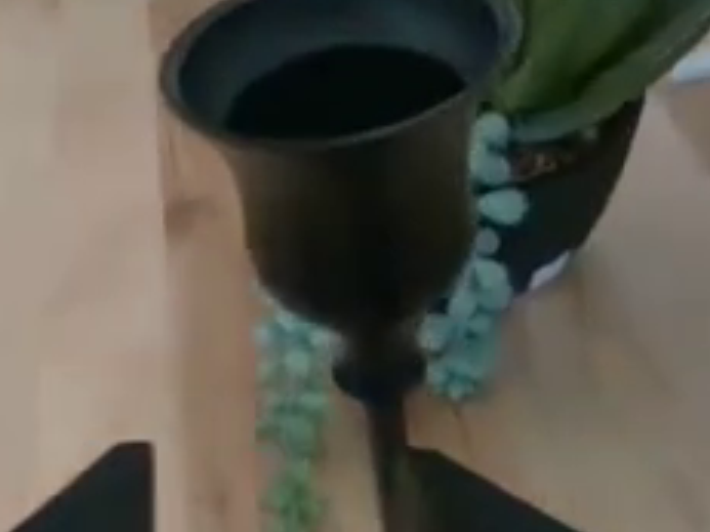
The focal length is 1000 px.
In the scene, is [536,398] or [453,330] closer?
[453,330]

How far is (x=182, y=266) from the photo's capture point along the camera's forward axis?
0.326 metres

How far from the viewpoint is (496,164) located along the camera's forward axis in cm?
24.1

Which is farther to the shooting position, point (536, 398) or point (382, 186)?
point (536, 398)

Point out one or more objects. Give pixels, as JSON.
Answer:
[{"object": "top cup", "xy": [364, 112]}]

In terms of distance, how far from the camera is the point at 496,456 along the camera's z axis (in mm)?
261

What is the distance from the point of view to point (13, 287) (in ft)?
1.070

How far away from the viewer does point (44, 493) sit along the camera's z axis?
26.2 cm

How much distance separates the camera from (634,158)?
34.5 centimetres

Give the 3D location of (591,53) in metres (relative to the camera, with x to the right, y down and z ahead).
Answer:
(0.051, -0.047, 0.237)

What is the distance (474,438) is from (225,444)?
2.58 inches

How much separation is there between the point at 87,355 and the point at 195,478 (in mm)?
61

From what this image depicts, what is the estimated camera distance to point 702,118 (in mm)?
357

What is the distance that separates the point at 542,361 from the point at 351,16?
19.6 cm

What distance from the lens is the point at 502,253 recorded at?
252 millimetres

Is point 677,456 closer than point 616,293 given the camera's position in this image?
Yes

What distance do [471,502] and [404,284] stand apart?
2.1 cm

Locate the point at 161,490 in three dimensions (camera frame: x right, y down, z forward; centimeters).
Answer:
(-5.2, 6.0, 26.0)
